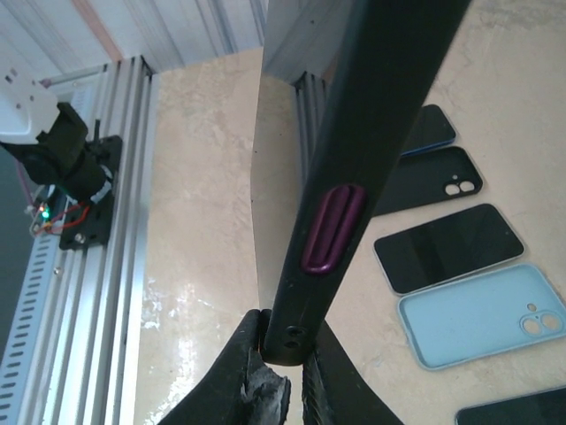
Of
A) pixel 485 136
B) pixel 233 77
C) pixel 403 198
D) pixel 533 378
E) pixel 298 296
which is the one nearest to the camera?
pixel 298 296

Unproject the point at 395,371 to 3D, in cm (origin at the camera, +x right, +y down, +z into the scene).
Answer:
(11.3, 15.8, 33.9)

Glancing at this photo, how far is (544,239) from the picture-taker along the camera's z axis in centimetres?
37.7

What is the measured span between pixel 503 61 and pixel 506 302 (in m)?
0.371

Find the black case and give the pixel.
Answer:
(423, 183)

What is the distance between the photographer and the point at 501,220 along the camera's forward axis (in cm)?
38.6

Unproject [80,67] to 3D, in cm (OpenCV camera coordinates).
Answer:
(-40.6, -29.0, 70.2)

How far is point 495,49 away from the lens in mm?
531

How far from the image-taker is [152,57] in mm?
702

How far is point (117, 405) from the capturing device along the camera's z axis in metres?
0.371

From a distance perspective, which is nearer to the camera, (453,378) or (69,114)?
(453,378)

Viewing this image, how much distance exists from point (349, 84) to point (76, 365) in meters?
0.477

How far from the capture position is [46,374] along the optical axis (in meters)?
0.402

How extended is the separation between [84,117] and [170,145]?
0.206 m

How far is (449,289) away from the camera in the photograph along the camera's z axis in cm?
36.5

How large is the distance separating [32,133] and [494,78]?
0.609 meters

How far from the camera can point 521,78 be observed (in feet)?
1.618

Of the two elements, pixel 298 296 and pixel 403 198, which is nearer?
pixel 298 296
